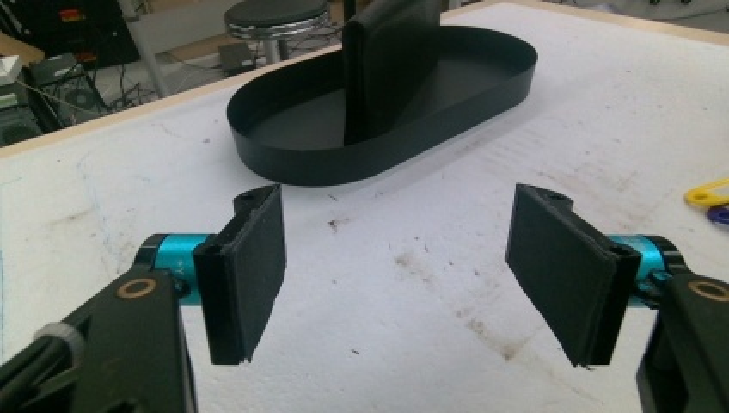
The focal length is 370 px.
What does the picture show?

A gripper's two black, padded jaws are open over a scuffed white table, with a black oval tray ahead and a cluttered room behind.

Check: pixel x=303, y=85 nearer than 19 centimeters to camera?

No

Is the point seen at x=709, y=190 less than 12 centimeters out from the lens?

No

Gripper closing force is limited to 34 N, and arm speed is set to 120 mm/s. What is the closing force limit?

34 N

Guess how far pixel x=19, y=35 is from the lens. (Unit: centimetres)

202.5

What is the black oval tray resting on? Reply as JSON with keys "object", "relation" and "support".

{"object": "black oval tray", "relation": "on", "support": "white table"}

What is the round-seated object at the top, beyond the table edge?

A stool

